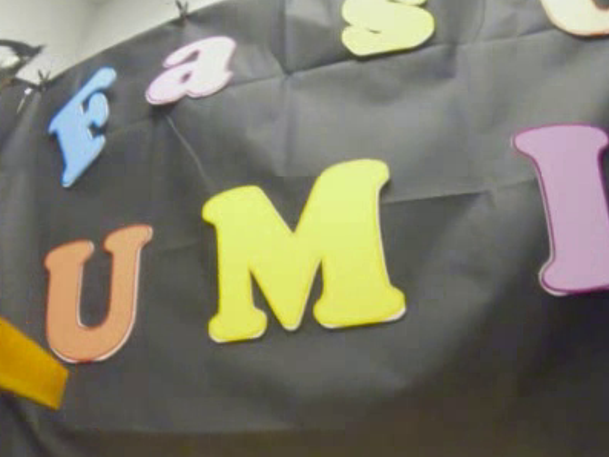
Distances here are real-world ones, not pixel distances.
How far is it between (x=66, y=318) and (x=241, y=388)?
0.53 meters

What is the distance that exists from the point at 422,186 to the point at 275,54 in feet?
1.85

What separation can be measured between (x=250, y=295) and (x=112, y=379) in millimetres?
378

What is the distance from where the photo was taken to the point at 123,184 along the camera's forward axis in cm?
112.8

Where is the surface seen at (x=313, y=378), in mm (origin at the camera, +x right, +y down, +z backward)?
(11, 273, -765)

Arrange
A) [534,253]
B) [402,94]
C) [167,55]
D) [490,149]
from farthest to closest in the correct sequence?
[167,55], [402,94], [490,149], [534,253]

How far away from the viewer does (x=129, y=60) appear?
1332 millimetres

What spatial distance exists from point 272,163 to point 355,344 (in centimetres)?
43.4

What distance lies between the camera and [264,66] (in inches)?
43.38

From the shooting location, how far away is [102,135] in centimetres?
124.0

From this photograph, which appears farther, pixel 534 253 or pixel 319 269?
pixel 319 269

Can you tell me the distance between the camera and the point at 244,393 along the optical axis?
31.68 inches

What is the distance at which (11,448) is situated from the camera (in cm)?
101.6

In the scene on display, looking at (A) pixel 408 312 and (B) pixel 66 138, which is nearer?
(A) pixel 408 312

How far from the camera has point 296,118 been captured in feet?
3.26

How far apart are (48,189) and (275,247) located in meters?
0.79

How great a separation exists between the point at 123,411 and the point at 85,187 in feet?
2.10

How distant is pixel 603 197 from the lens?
0.66m

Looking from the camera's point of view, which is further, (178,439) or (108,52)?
(108,52)

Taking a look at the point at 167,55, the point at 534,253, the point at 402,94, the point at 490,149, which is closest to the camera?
the point at 534,253

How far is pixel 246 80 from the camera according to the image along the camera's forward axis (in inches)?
43.40

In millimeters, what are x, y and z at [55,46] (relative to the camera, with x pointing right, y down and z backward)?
(-997, -878, -1648)

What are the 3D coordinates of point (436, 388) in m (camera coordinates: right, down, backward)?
(0.196, 0.270, -0.681)
